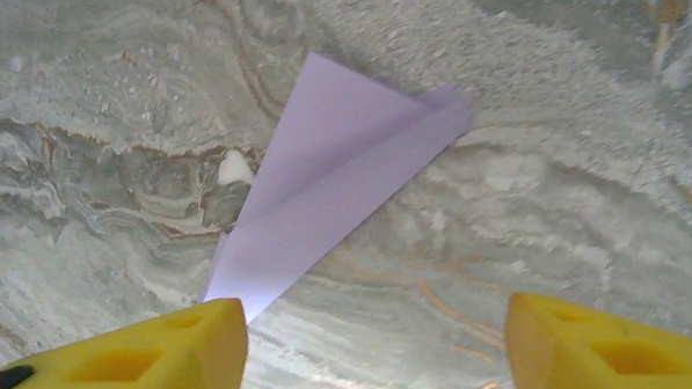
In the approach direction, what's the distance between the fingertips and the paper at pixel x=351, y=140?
Approx. 119 millimetres.
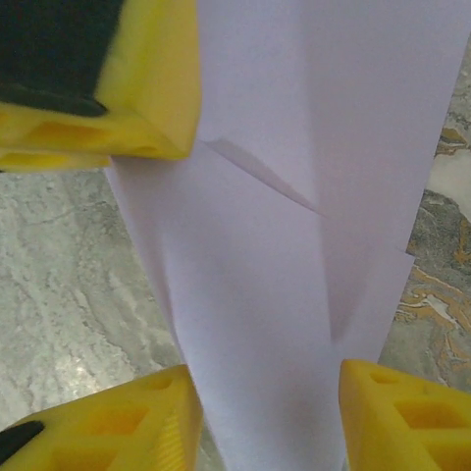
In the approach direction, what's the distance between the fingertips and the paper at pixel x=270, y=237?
Approx. 28 millimetres.
